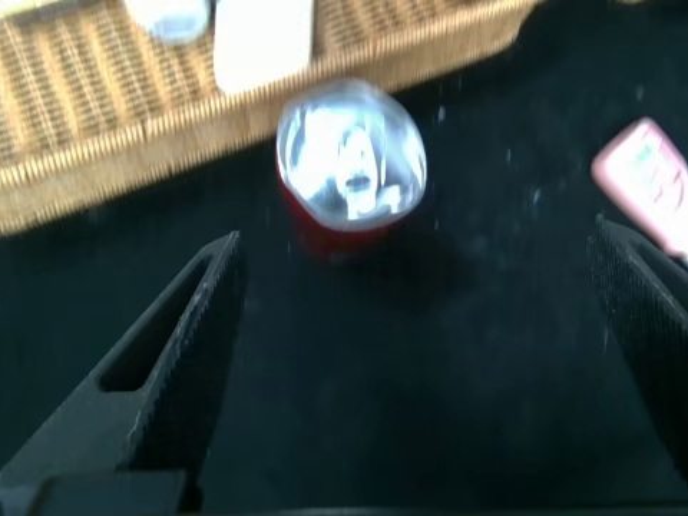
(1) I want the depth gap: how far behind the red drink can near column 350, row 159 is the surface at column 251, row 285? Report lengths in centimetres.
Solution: 14.1
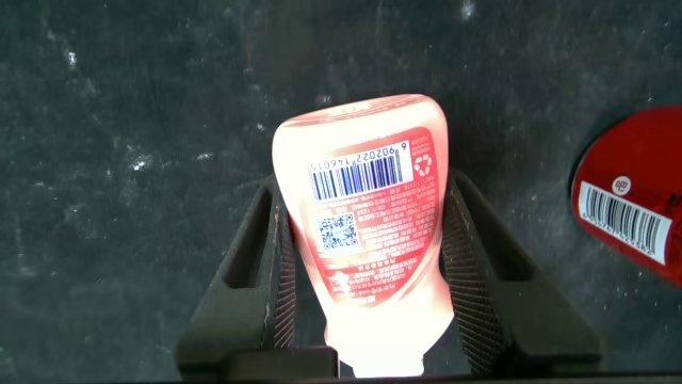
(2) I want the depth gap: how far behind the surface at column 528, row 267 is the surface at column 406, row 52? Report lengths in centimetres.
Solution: 3.2
